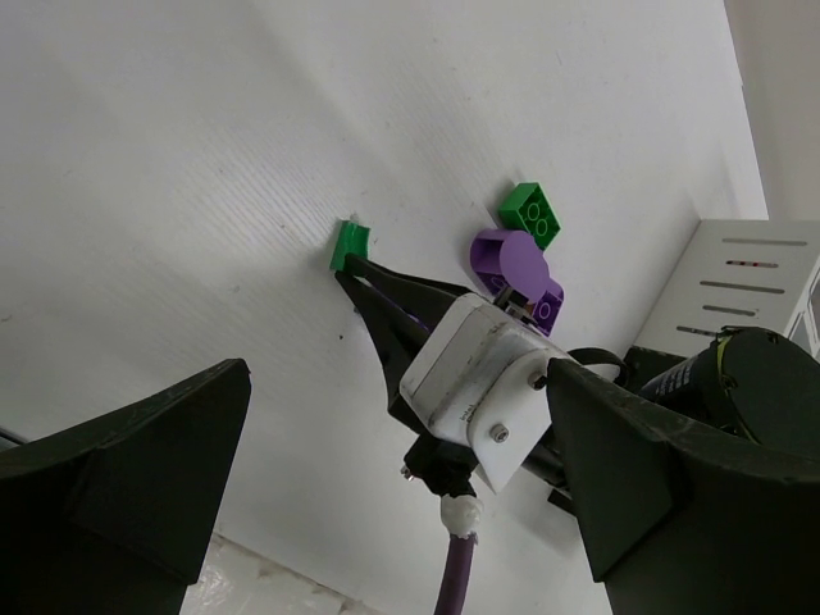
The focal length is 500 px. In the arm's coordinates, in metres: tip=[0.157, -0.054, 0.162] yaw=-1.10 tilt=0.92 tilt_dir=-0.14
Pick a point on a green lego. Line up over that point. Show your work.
Green lego: pixel (528, 212)
Where the gripper would land: (229, 303)
Error right in the image ≈ 0.226 m
Error up in the image ≈ 0.050 m
Image right, in the arm's axes = (cos(yaw), sin(yaw)) = (cos(-1.10), sin(-1.10)) = (0.454, -0.891)
Image up, in the arm's axes = (-sin(yaw), cos(yaw)) = (0.891, 0.454)
Move = error right × image right + error up × image up = 0.226 × (0.454, -0.891) + 0.050 × (0.891, 0.454) = (0.147, -0.179) m
Goal = tip + move = (0.157, -0.054) + (0.147, -0.179) = (0.304, -0.233) m
Length of the move = √(0.147² + (-0.179)²) = 0.232 m
Already lined up (within 0.02 m)? 0.232 ≥ 0.02, so no
